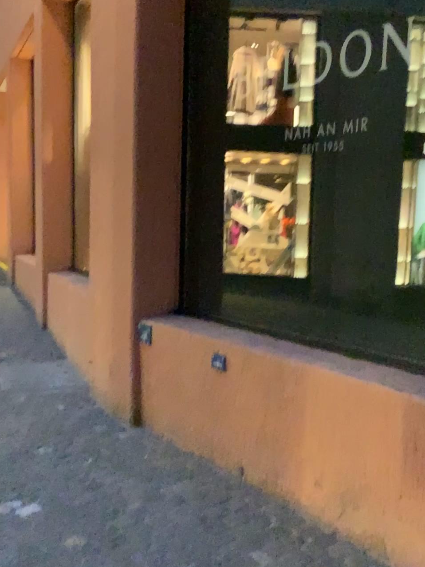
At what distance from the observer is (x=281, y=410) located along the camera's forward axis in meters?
3.08

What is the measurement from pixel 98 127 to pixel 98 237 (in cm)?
68

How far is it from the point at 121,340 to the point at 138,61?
161 centimetres

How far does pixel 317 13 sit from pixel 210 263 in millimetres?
1456

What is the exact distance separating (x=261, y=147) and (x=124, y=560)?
2064 millimetres

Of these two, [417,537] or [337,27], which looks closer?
[417,537]

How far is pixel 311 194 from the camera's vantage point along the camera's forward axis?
10.8 ft

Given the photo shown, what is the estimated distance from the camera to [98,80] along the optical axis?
4391 mm

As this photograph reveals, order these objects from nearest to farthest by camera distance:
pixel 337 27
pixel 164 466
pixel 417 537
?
pixel 417 537, pixel 337 27, pixel 164 466

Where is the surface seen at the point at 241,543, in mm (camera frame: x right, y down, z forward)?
(111, 1005, 2708)

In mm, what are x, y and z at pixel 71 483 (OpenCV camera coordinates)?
(-668, 949, 3343)

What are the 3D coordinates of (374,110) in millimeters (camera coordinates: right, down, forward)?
(675, -720, 2957)

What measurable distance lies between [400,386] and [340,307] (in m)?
0.67

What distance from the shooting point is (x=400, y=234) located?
2854 millimetres

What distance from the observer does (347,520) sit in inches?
108

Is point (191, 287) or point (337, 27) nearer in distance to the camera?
point (337, 27)

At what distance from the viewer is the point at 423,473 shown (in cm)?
241

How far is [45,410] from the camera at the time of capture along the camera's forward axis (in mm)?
4405

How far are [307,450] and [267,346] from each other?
507 millimetres

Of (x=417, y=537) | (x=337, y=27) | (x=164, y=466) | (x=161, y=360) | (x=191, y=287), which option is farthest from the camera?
(x=191, y=287)

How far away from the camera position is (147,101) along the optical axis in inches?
158

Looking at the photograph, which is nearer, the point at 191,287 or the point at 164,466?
the point at 164,466

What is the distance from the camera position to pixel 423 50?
2.74 metres
